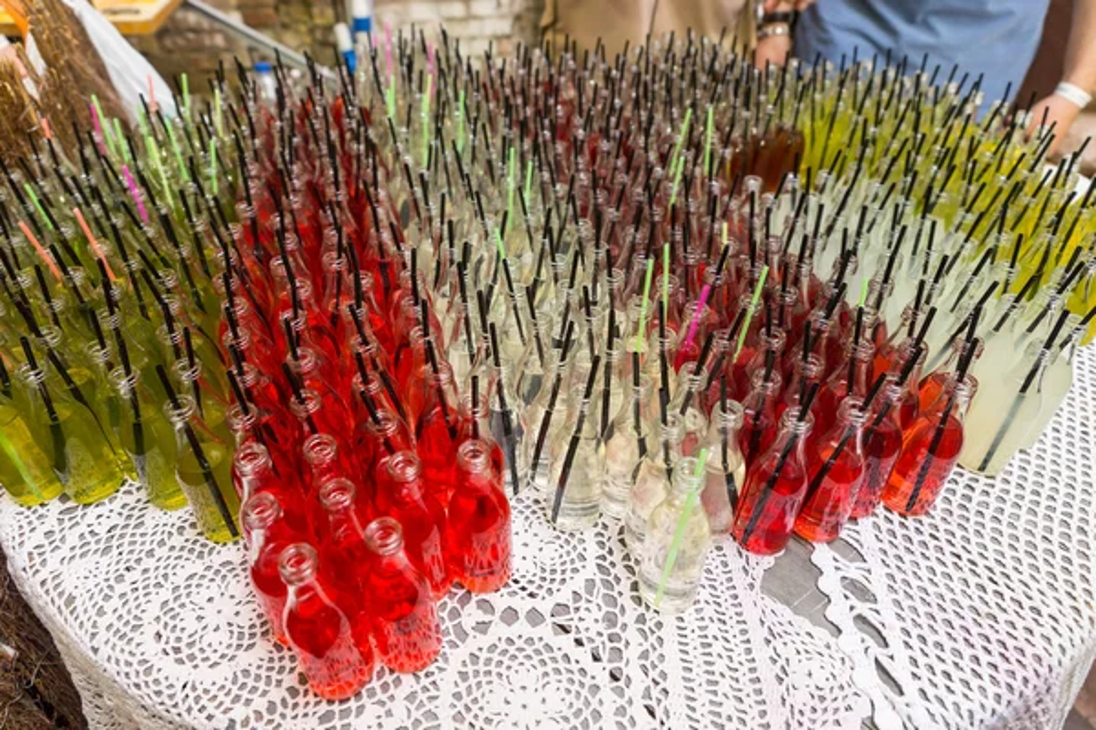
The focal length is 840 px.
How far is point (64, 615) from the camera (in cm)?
79.0
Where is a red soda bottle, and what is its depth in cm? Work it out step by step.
Position in the image: (399, 603)
Opposite edges: (379, 519), (417, 670)
Size in pixels = sqrt((417 - 379)^2 + (670 - 519)^2) = 156 px
Actual size: about 13.1 cm
Depth = focal length * actual size / size in pixels = 840 * 13.1 / 156 = 70.5 cm
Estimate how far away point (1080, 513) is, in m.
0.897
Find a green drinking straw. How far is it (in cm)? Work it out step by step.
Position in the image: (680, 530)
Opposite edges: (654, 606), (706, 449)
Size in pixels = sqrt((706 - 654)^2 + (606 - 449)^2) = 165 px
Actual size: about 14.9 cm
Depth = focal length * actual size / size in pixels = 840 * 14.9 / 165 = 75.9 cm
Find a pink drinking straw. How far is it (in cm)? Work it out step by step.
Position in the image: (94, 243)
Opposite edges: (73, 208), (114, 280)
Size in pixels = sqrt((114 - 73)^2 + (280 - 208)^2) = 83 px
Actual size: about 10.1 cm
Depth = focal length * actual size / size in pixels = 840 * 10.1 / 83 = 102.2 cm
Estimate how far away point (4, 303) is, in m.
0.995
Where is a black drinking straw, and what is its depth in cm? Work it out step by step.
Position in the image: (947, 411)
Opposite edges: (910, 510), (980, 307)
Size in pixels = sqrt((980 - 910)^2 + (510 - 307)^2) = 215 px
Actual size: about 21.0 cm
Depth = focal length * actual size / size in pixels = 840 * 21.0 / 215 = 82.0 cm
